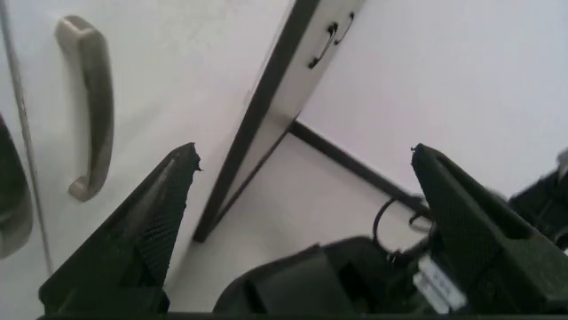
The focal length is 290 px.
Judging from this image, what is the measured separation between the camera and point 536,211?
0.29 metres

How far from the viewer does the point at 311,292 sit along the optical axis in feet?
0.88

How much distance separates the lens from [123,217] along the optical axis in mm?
85

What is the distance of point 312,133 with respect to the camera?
112.8 cm

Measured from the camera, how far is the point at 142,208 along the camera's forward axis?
0.290ft

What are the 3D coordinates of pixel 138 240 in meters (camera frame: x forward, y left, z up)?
(0.078, 0.038, -0.021)

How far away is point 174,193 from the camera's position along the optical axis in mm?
104

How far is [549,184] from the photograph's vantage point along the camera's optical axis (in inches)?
11.69

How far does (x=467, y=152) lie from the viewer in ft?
3.00

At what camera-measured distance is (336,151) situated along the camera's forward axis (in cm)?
109.1
